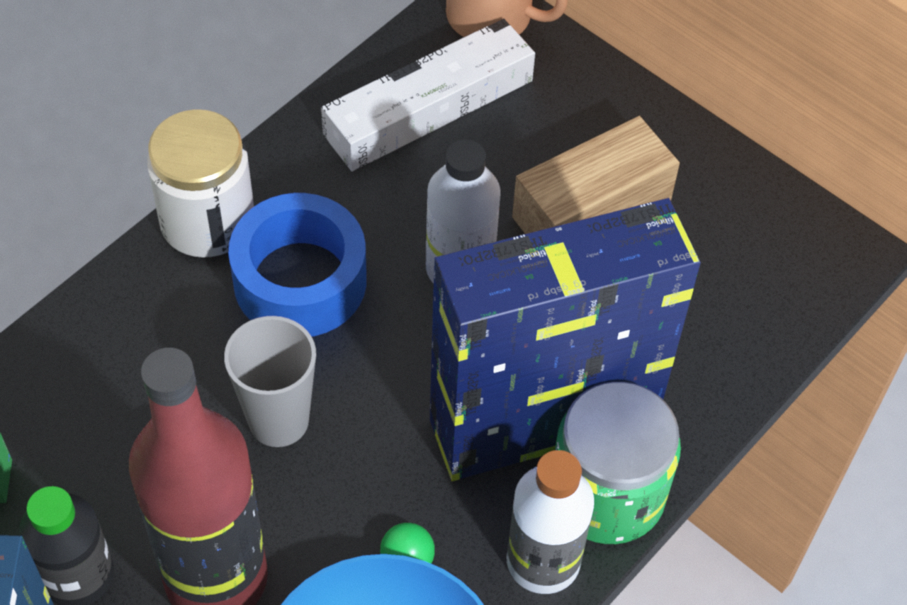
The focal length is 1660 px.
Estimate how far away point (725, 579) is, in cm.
211.5
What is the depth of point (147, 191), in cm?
241.7
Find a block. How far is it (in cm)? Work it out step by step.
Position in the image: (596, 178)
Edge pixels: (514, 190), (671, 154)
Apparent span = √((671 − 514)² + (190 − 154)²) = 161 px
Physical span ≈ 13.4 cm
Distance = focal length × physical span ÷ apparent span = 1660 × 13.4 ÷ 161 = 138.2 cm
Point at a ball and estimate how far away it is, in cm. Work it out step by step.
Position in the image: (408, 542)
Edge pixels: (384, 536), (433, 545)
Apparent span = √((433 − 384)² + (545 − 536)²) = 50 px
Physical span ≈ 3.6 cm
Distance = focal length × physical span ÷ apparent span = 1660 × 3.6 ÷ 50 = 119.5 cm
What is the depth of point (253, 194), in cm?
141.0
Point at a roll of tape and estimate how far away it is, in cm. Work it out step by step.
Position in the image: (295, 227)
Edge pixels: (230, 264), (365, 264)
Apparent span = 365 − 230 = 135 px
Physical span ≈ 10.7 cm
Distance = focal length × physical span ÷ apparent span = 1660 × 10.7 ÷ 135 = 131.6 cm
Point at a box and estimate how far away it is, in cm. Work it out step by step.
Position in the image: (552, 329)
Edge pixels: (430, 372), (687, 306)
Apparent span = √((687 − 430)² + (372 − 306)²) = 265 px
Physical span ≈ 19.4 cm
Distance = focal length × physical span ÷ apparent span = 1660 × 19.4 ÷ 265 = 121.5 cm
